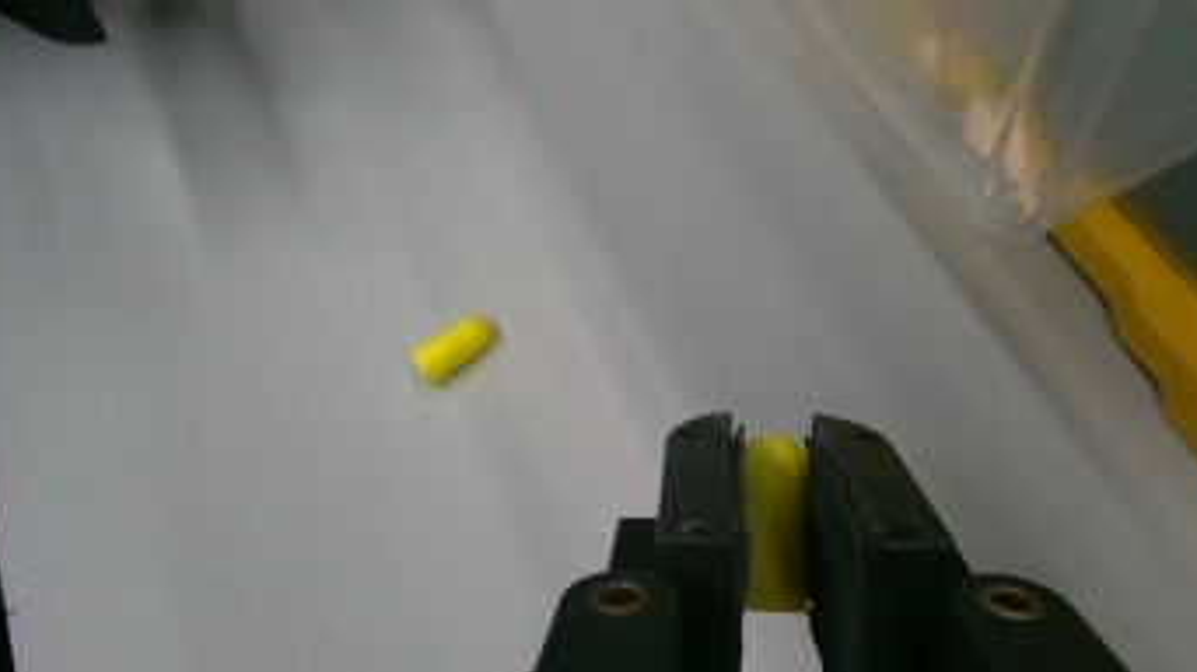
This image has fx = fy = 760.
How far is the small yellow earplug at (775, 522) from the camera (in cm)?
9.1
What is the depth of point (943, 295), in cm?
22.8
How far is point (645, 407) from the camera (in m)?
0.226
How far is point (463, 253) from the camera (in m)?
0.254
